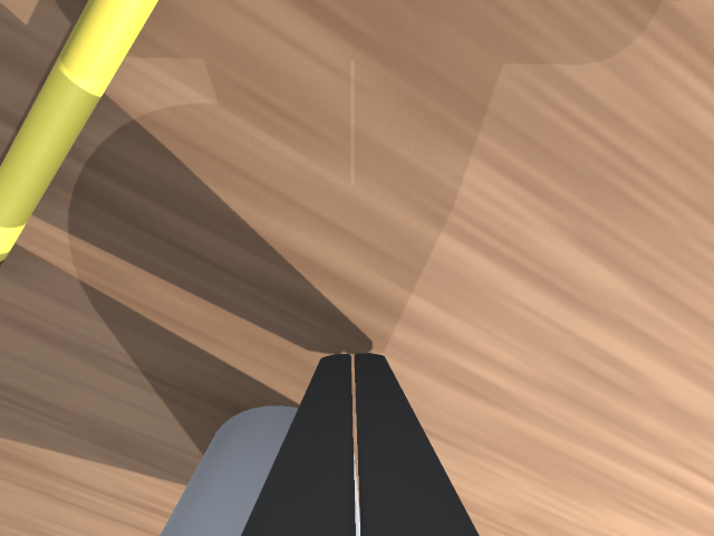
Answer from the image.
The pen is on the left or the right of the end effector? Answer in a sentence. Answer: Pretty sure it's left.
Left/right offset of the spot at (143, 318) with respect to the end effector (cm)? A rough figure will do. Tell me briefly. Answer: Maybe 6 cm to the left.
How would you describe where the spot at (30, 260) is, relative to the fingers, on all three gripper axes (cm)? A rough figure will do. Reply in plain English. Answer: To get to the spot at (30, 260): 8 cm to the left, 3 cm up and 1 cm forward.
how far left-right is the spot at (68, 439) relative to the hand
(in cm) A rough figure will do. Tell me briefly. Answer: 9 cm to the left.
What's the vertical misalignment between the gripper heading and the pen, seen in the wrist cam (cm)? A rough figure will do. Tell me briefly. Answer: Approximately 7 cm up.
